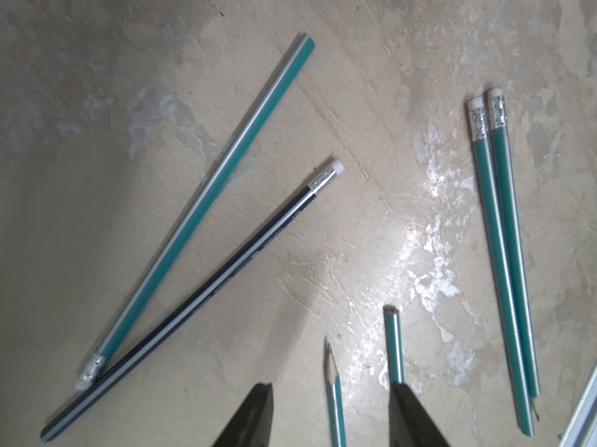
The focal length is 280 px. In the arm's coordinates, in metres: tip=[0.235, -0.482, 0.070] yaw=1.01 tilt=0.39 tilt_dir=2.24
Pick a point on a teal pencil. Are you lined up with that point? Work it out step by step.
Teal pencil: pixel (330, 371)
Where the gripper would land: (324, 332)
Offset right in the picture ≈ 0.003 m
Offset up in the picture ≈ -0.020 m
Picture right, in the arm's axes = (cos(yaw), sin(yaw)) = (cos(1.01), sin(1.01)) = (0.532, 0.847)
Picture up, in the arm's axes = (-sin(yaw), cos(yaw)) = (-0.847, 0.532)
Move = offset right · picture right + offset up · picture up = 0.003 · (0.532, 0.847) + (-0.020) · (-0.847, 0.532) = (0.019, -0.008) m
Target = tip + move = (0.235, -0.482) + (0.019, -0.008) = (0.254, -0.490) m
Length of the move = √(0.019² + (-0.008)²) = 0.021 m
Lined up (within 0.02 m)? 0.021 ≥ 0.02, so no
